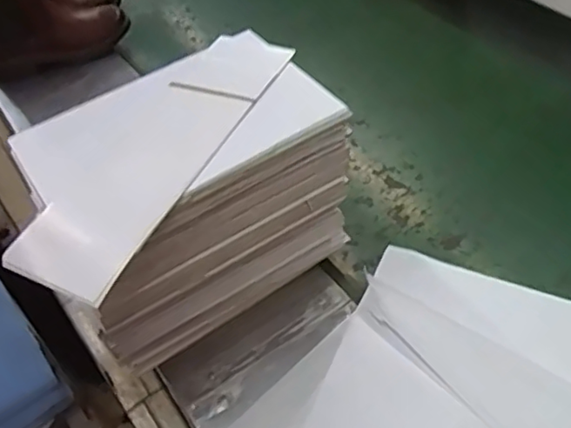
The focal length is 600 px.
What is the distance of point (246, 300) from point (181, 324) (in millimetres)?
85

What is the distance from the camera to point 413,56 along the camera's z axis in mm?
1241

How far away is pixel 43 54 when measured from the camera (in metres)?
1.13

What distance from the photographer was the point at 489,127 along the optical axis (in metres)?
1.06

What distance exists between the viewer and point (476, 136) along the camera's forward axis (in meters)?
1.04

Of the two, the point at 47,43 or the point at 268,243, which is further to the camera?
the point at 47,43

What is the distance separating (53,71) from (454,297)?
0.86m

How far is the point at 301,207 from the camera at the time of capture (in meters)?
0.65

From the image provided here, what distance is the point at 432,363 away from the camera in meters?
0.66

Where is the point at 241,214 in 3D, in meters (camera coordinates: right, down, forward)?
(-0.044, 0.000, 0.607)

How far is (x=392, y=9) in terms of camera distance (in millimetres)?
1336

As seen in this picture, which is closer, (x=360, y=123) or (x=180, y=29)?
(x=360, y=123)

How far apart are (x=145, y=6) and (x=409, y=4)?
0.57 meters

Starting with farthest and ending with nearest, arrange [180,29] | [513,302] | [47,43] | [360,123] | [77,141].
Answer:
[180,29], [47,43], [360,123], [513,302], [77,141]

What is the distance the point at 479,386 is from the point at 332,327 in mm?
173

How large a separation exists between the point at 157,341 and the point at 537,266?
510 millimetres

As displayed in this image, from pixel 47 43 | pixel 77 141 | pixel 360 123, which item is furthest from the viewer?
pixel 47 43

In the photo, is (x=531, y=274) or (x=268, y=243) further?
(x=531, y=274)

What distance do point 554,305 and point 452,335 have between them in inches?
5.40

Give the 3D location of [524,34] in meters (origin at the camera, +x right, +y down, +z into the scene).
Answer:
(0.466, -0.351, 1.155)

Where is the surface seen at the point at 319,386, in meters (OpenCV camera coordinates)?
(0.037, 0.188, 0.651)

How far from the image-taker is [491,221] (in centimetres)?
88.3

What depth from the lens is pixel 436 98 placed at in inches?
44.21
